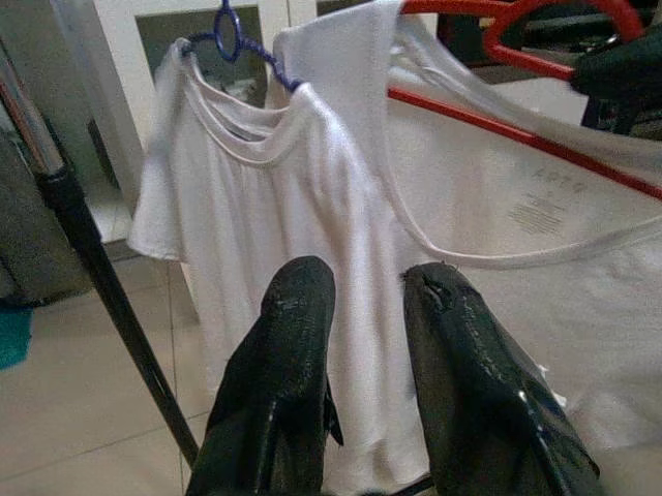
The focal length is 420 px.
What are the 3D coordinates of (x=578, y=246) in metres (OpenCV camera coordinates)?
(0.168, -0.002, 0.285)

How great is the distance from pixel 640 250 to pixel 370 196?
0.182m

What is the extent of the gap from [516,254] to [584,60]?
5.33 inches

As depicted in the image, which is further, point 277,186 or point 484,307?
point 277,186

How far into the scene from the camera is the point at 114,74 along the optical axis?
31.70 inches

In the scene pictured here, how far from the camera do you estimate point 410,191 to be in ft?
1.046

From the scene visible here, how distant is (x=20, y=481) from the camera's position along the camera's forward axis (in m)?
0.824

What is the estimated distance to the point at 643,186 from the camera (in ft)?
0.818

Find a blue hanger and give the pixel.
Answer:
(230, 26)

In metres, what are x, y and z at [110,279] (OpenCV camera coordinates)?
(-0.203, 0.028, 0.380)

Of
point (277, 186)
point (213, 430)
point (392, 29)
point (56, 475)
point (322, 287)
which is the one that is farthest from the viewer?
point (56, 475)

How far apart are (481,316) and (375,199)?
0.772 feet

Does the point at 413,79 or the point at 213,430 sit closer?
the point at 213,430

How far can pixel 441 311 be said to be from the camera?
0.244 ft

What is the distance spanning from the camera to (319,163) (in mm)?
302

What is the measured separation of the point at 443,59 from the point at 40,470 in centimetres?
103.8

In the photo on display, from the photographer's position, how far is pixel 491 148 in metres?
0.284

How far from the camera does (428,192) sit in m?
0.317
